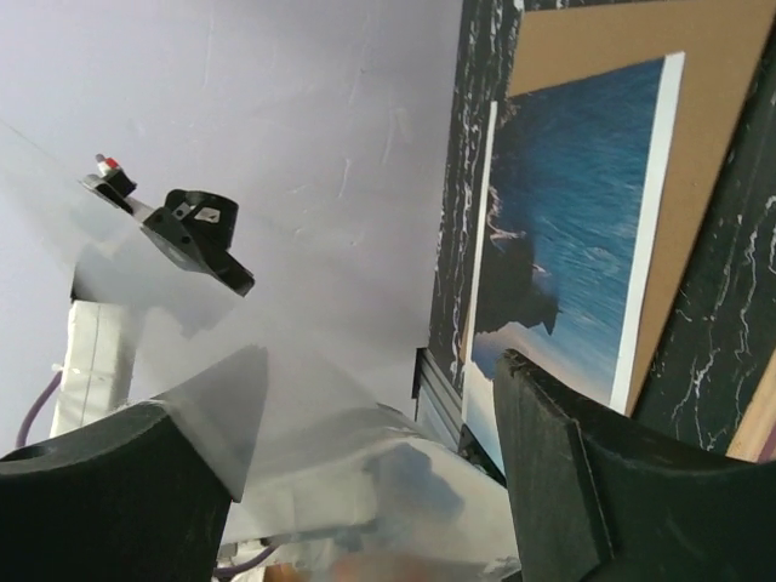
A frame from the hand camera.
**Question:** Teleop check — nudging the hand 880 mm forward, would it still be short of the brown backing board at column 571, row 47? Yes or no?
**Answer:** no

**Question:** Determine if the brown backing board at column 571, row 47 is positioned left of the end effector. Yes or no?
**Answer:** no

